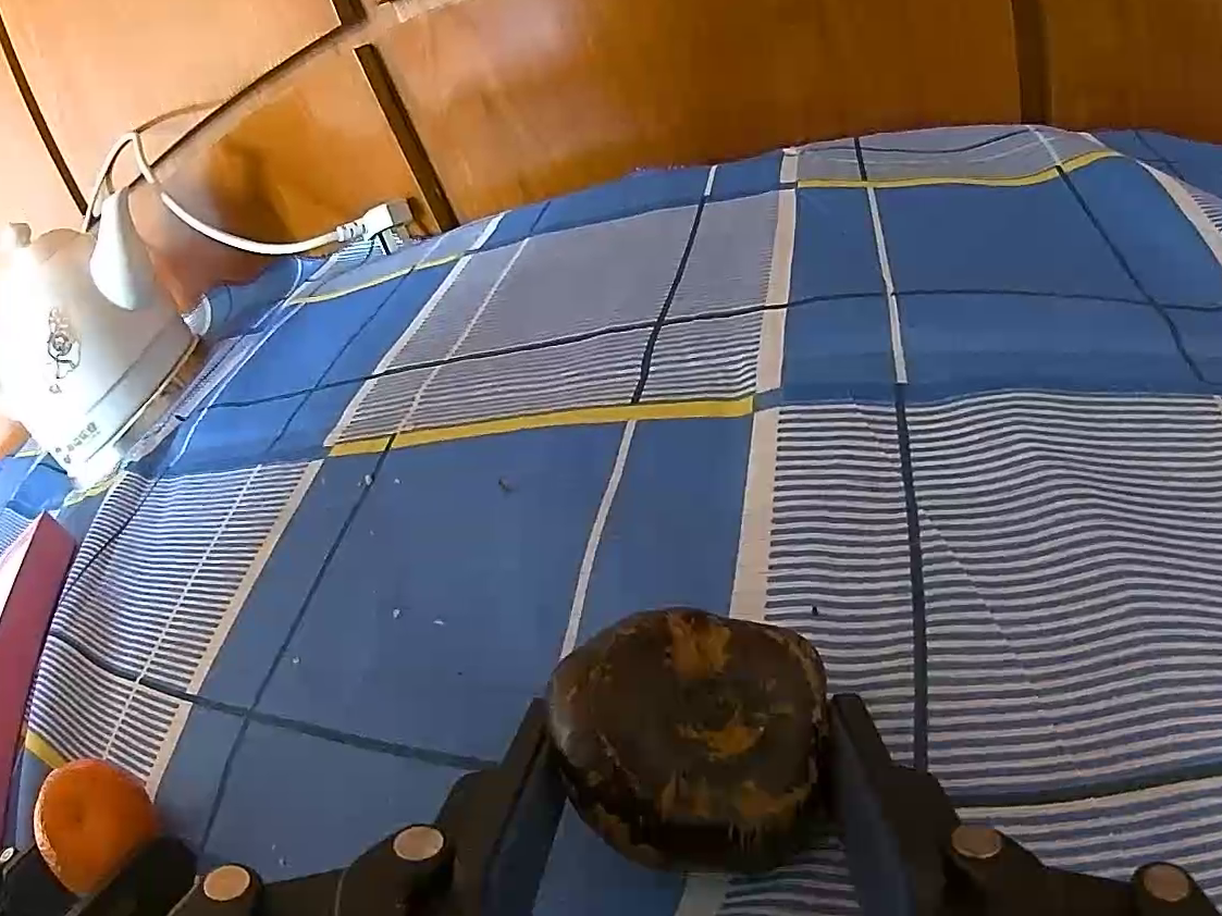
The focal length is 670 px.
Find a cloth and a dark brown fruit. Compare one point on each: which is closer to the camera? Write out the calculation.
Cloth: pixel (1163, 475), depth ≈ 13.4 cm
Dark brown fruit: pixel (686, 720), depth ≈ 10.2 cm
Depths: 10.2 < 13.4
Closer: dark brown fruit
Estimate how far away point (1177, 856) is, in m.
0.083
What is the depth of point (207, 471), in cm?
25.3
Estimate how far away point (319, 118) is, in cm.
34.1
